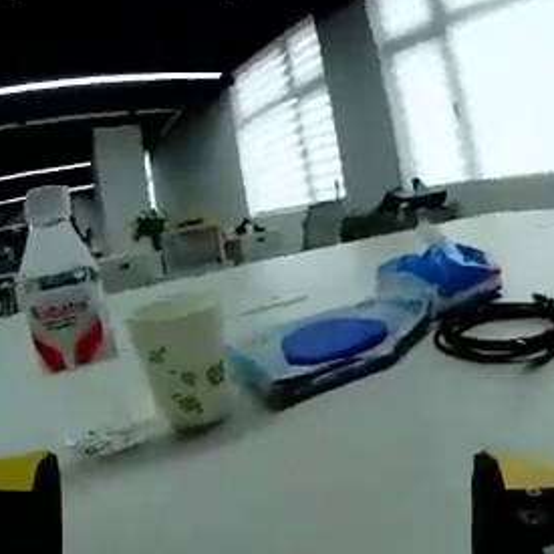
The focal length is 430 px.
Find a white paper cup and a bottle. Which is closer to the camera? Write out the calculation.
White paper cup: at (178, 333), depth ≈ 27.5 cm
Bottle: at (57, 289), depth ≈ 23.2 cm
Depths: 23.2 < 27.5
Answer: bottle
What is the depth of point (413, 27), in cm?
271.3
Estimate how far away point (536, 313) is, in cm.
37.1
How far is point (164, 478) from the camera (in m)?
0.222
